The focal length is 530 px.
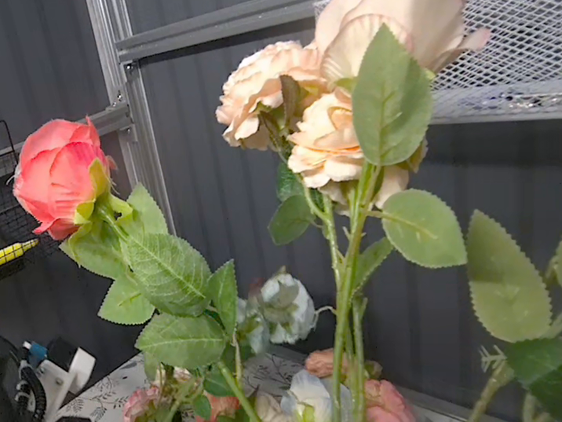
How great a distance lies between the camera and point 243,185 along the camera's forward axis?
822 mm

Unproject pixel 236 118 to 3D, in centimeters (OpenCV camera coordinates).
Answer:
(-3.3, -5.7, 36.3)

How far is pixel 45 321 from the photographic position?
0.785 metres

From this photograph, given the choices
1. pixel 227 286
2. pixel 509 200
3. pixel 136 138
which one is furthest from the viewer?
pixel 136 138

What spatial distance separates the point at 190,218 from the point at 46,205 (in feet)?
2.026

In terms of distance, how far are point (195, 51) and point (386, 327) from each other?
44.2 cm

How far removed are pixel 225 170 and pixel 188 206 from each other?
11.4 cm

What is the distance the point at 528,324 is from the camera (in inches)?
10.92

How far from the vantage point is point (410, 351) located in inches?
29.83

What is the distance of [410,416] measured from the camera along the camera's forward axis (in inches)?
25.22

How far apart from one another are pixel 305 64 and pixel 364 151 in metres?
0.078

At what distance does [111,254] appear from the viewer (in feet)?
1.101

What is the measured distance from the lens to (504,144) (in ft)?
2.002

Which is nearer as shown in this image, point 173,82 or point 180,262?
point 180,262

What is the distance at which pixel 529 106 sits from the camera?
46.4 cm

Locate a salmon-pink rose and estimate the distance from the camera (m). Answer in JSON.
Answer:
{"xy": [59, 189], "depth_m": 0.303}

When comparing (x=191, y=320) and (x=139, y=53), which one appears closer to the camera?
(x=191, y=320)

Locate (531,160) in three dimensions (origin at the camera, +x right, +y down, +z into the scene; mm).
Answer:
(216, -39, 603)
